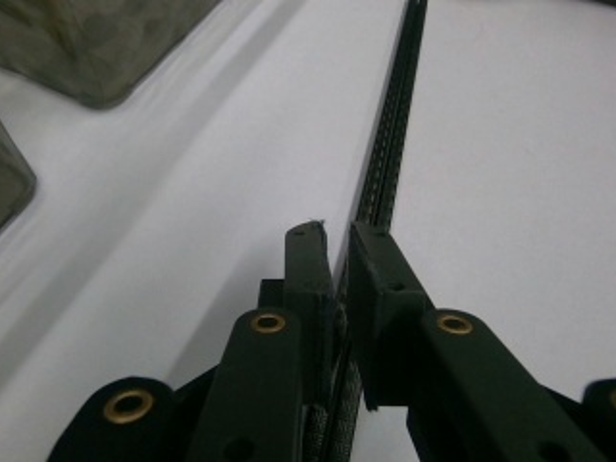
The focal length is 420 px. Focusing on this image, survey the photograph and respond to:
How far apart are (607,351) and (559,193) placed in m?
0.06

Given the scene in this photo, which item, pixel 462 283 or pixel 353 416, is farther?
pixel 462 283

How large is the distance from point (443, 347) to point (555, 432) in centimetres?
1.8

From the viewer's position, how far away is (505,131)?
0.558ft

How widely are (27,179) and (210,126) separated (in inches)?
2.38

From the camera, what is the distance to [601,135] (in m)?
0.18

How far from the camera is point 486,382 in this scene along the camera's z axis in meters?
0.06

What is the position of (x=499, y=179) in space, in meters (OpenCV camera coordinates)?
(0.071, -0.019, 0.157)

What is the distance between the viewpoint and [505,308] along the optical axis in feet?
0.43

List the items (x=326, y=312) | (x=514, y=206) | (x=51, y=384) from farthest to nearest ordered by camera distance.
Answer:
(x=514, y=206), (x=51, y=384), (x=326, y=312)

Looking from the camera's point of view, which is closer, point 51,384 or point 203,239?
point 51,384

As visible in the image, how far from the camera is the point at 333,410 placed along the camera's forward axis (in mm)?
92

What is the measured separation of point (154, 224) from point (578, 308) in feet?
0.45

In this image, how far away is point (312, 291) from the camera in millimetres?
77

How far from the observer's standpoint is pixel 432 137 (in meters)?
0.16

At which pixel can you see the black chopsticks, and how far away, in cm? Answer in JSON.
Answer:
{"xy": [391, 124], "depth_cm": 16.0}

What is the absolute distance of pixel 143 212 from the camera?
0.13 m

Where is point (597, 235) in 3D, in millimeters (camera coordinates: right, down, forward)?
(103, 2, 151)
